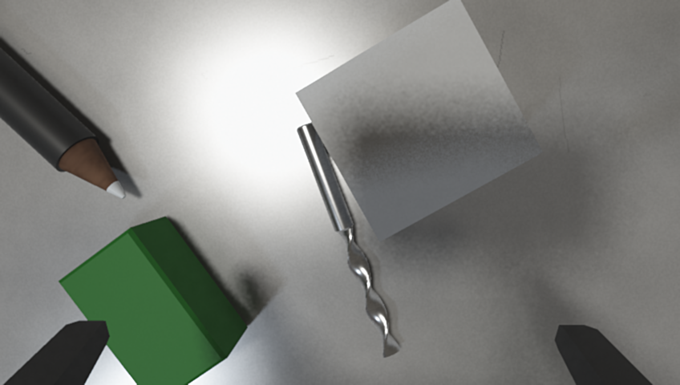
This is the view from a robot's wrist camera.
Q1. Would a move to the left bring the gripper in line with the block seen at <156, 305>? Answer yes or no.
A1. yes

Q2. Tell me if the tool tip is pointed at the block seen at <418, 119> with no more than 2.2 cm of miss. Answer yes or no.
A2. no

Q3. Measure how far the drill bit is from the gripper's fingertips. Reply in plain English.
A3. 5.9 cm away.

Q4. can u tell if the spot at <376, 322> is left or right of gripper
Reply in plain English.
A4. The spot at <376, 322>? right.

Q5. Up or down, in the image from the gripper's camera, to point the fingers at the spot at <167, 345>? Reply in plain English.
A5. The gripper should go down.

